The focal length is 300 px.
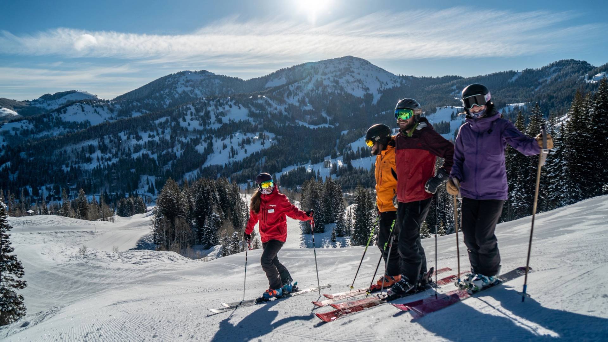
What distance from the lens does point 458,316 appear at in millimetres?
2789

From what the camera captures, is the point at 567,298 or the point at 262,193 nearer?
the point at 567,298

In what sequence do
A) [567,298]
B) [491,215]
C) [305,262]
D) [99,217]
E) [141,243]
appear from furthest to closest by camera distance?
[99,217]
[141,243]
[305,262]
[491,215]
[567,298]

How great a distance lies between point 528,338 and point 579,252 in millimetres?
2856

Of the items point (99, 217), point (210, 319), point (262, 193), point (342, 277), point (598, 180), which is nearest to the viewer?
point (210, 319)

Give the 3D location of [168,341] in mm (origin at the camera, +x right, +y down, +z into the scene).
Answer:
(-1550, 1952, 3453)

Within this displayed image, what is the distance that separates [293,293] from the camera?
5.41m

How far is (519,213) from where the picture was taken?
2720cm

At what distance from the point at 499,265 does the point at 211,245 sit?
50.6 meters

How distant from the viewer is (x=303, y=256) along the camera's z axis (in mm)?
10742

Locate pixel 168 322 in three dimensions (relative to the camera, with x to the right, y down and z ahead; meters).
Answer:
(-1.83, 2.04, 4.07)

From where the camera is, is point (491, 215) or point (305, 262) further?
point (305, 262)

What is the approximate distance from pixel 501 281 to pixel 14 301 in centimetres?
1698

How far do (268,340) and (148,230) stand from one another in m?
60.8

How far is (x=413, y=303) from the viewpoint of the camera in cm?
343

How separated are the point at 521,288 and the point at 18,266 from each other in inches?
696

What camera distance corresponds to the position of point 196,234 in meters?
55.7

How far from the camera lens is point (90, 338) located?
13.0 ft

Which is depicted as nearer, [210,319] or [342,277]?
[210,319]

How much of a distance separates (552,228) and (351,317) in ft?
19.9

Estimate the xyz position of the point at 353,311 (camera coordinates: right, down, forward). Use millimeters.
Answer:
(581, 1643, 3537)

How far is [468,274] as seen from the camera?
3977 mm

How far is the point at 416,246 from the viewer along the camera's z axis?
12.8 feet
